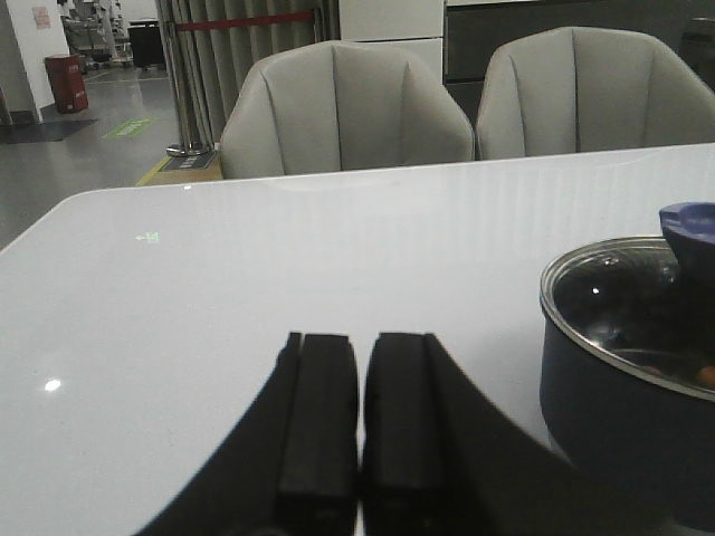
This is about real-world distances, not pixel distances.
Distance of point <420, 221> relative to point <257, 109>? The distance is about 523 mm.
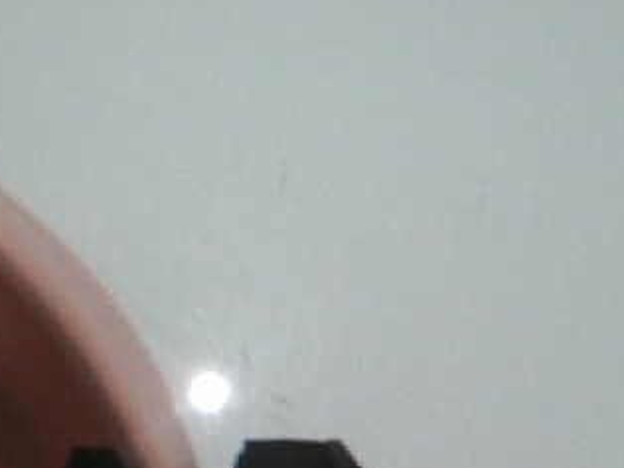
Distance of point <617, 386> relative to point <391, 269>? The distance is about 96 mm.
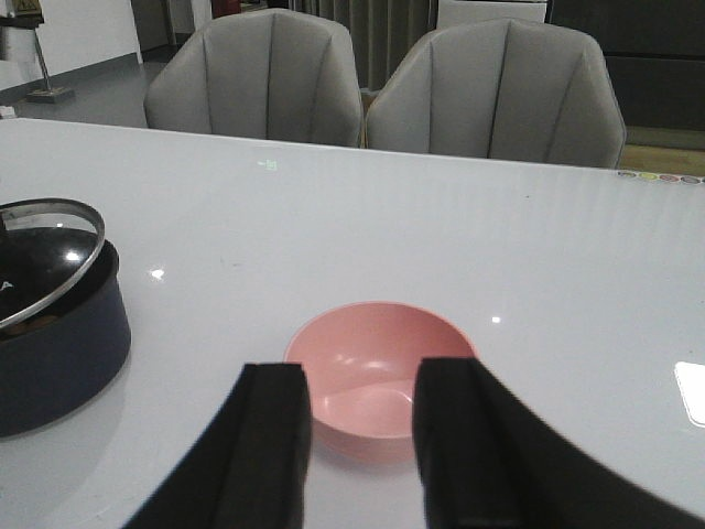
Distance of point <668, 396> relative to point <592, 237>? The distance is about 256 mm.
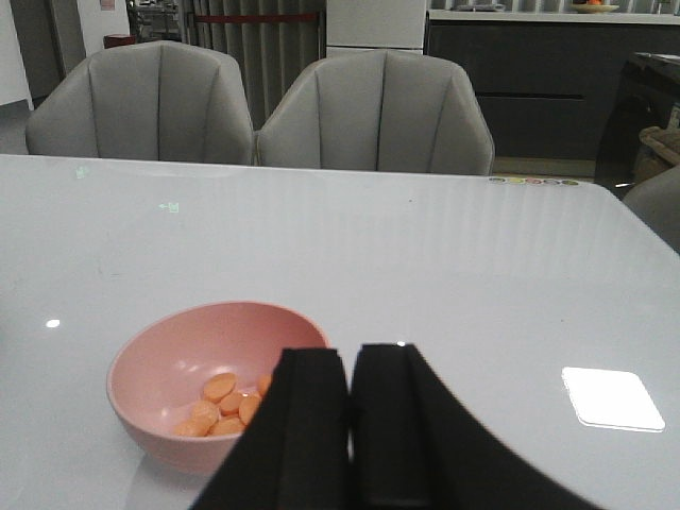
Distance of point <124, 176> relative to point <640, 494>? The distance is about 774 mm.
